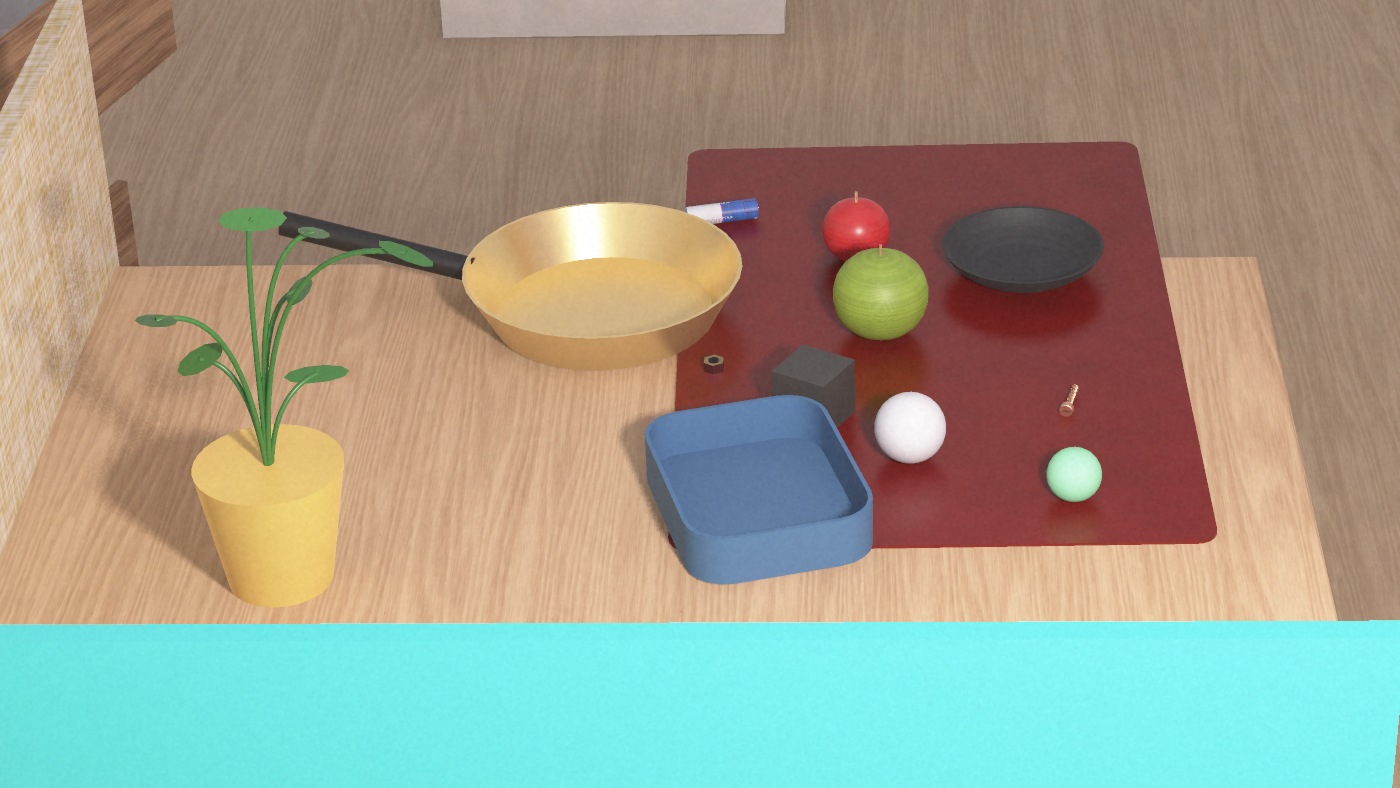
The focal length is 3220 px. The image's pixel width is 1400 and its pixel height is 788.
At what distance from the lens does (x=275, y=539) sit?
7.793 ft

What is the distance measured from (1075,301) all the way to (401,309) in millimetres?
583

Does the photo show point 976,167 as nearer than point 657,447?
No

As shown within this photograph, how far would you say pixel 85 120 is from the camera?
2774 millimetres

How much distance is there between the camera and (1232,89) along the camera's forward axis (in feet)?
15.091

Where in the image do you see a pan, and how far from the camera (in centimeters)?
[582, 280], 282.2 centimeters

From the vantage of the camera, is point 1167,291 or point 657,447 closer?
point 657,447

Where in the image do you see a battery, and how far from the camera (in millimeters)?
[726,211], 2902 millimeters

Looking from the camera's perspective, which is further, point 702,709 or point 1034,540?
point 1034,540

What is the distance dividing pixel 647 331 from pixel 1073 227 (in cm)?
42.4

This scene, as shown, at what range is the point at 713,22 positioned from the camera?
15.729 ft

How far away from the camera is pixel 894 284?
2679 mm

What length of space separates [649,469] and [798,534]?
0.168m

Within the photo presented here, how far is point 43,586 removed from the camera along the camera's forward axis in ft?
8.049

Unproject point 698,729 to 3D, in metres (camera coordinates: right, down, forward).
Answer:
(-0.001, 0.228, 2.187)

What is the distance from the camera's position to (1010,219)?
285.9 centimetres

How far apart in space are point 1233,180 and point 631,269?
172.4 cm

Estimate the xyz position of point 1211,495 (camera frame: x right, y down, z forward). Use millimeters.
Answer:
(398, 79, 2509)

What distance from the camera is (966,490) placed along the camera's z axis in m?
2.522
